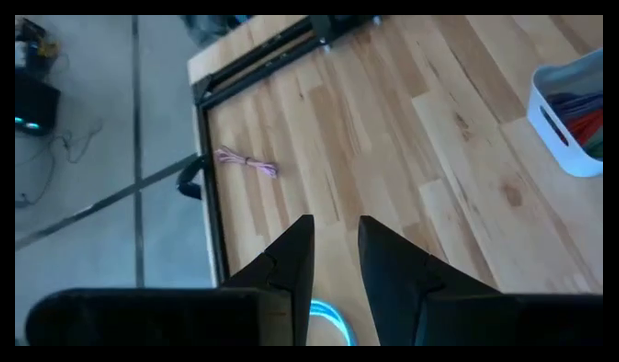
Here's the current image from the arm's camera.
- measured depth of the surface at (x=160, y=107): 230.0 cm
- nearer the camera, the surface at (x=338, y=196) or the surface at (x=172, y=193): the surface at (x=338, y=196)
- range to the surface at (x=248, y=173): 60.1 cm
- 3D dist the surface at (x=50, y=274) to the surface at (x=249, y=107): 264.5 cm
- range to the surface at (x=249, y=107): 65.1 cm
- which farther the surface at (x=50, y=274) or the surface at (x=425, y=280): the surface at (x=50, y=274)
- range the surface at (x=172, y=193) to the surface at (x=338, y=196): 176.2 cm
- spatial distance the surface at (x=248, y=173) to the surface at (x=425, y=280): 56.1 cm
